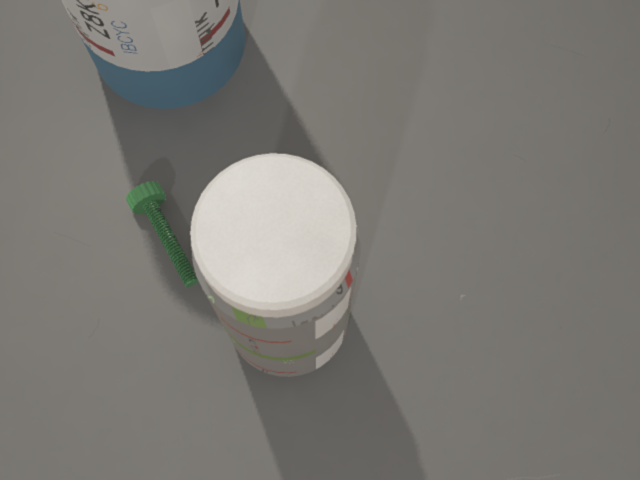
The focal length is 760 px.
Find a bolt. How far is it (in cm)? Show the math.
Position in the image: (150, 205)
Edge pixels: (138, 185), (194, 283)
Size in pixels = √((194 - 138)² + (283 - 185)²) = 113 px
Physical size ≈ 5.9 cm
Distance from the camera = focal length · physical size / size in pixels = 760 · 5.9 / 113 = 39.7 cm
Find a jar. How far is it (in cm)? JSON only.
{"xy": [278, 260], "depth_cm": 25.1}
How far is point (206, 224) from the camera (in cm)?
25.5
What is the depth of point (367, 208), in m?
0.408
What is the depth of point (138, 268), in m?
0.396
